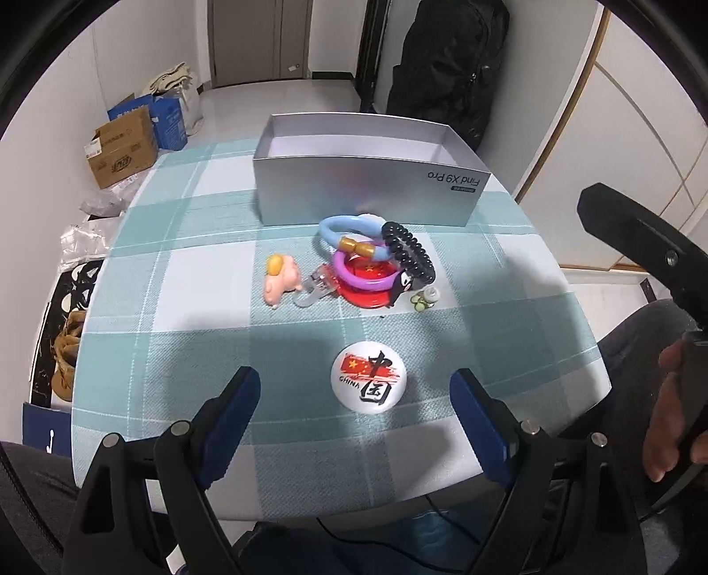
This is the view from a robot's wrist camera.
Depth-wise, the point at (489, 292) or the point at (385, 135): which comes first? The point at (489, 292) is nearer the lens.
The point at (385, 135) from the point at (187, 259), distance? Straight line: 22.0 cm.
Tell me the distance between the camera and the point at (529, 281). The depth is 21.0 cm.
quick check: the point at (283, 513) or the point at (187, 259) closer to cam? The nearer one is the point at (283, 513).
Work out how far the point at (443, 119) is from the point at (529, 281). Looks like 40.0 cm.
